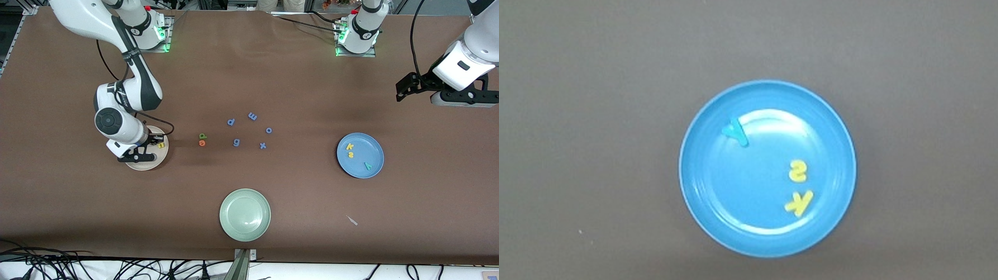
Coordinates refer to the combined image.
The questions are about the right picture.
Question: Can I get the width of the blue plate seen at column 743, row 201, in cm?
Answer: 19.8

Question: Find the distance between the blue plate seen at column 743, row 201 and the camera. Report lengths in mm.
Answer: 568

